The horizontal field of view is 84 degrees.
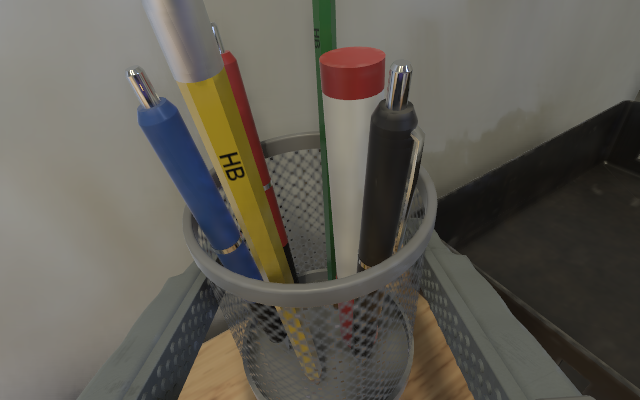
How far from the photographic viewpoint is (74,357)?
20.2 centimetres

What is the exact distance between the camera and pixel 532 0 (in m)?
0.257

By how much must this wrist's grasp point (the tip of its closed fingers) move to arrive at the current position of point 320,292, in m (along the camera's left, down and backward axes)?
(-0.001, 0.003, 0.080)

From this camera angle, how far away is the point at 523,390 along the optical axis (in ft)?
0.237

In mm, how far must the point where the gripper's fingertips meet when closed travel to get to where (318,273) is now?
44

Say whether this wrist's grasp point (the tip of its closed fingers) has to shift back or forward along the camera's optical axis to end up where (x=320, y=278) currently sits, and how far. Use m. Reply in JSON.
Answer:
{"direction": "forward", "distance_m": 0.040}

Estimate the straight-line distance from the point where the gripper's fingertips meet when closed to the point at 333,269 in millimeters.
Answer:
17

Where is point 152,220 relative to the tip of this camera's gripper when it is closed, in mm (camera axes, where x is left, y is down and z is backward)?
(86, -9, -18)

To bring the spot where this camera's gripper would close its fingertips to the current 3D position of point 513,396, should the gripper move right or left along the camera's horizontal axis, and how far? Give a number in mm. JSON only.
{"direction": "right", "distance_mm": 40}

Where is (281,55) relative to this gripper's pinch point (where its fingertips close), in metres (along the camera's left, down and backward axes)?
(0.018, -0.091, -0.010)

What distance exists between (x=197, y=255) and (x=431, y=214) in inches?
2.65

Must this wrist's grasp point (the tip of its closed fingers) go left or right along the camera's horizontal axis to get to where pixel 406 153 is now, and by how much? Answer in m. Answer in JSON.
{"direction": "right", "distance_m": 0.020}

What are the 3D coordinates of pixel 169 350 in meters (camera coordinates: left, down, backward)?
(0.040, 0.040, -0.096)

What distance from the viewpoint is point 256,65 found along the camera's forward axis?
0.569 feet

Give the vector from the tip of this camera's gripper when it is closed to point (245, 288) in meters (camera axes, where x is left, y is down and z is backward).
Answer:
(0.018, 0.003, 0.077)

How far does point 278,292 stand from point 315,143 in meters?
0.079

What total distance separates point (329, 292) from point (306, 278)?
12.0 cm

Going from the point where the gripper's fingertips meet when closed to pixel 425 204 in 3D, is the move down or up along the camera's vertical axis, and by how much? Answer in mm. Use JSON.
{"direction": "up", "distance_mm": 18}

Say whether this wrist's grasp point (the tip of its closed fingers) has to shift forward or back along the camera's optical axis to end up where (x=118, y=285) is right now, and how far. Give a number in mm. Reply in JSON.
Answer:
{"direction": "forward", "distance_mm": 27}

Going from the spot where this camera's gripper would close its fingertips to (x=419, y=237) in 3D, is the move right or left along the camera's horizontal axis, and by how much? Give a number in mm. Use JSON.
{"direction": "right", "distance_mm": 28}
